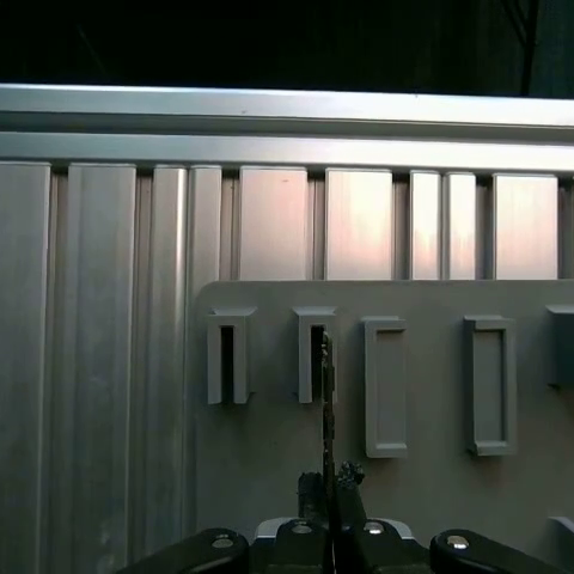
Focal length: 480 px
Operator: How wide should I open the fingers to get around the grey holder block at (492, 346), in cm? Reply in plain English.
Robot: For the grey holder block at (492, 346), the width is 2.0 cm.
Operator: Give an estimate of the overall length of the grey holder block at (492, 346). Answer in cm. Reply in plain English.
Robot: The longest side of the grey holder block at (492, 346) is approximately 5.9 cm.
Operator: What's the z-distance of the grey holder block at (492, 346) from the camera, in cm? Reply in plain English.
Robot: Along the camera's viewing axis, the grey holder block at (492, 346) is 20.3 cm out.
